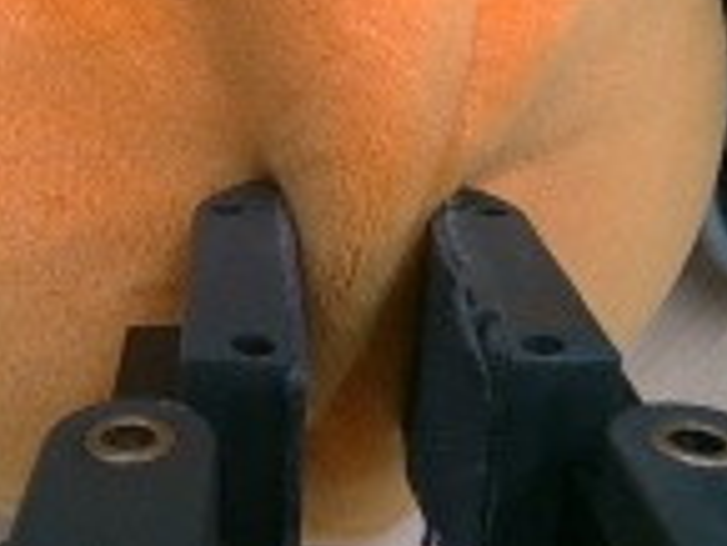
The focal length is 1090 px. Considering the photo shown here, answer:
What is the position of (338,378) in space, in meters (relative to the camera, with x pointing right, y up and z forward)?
(-0.003, -0.010, 0.106)

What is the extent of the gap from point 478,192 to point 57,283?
0.138 ft

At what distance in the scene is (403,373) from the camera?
10.7 cm

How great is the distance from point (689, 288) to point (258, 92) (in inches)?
5.44

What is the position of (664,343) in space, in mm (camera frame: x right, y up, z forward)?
(54, -13, 205)

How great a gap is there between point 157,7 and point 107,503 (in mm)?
49

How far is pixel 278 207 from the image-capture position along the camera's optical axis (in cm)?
9.8

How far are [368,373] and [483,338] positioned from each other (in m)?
0.026

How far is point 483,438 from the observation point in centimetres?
7.9

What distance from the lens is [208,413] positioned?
7.7 centimetres

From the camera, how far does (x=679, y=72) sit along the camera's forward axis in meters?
0.128

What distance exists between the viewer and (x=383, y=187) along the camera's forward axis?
99 mm

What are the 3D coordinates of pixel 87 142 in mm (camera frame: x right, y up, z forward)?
(-26, 12, 100)

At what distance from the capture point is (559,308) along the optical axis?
0.279 ft

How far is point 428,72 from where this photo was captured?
96mm

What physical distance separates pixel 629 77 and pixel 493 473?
0.190 feet

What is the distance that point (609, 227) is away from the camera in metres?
0.128

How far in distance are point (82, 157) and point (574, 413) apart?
5.1cm
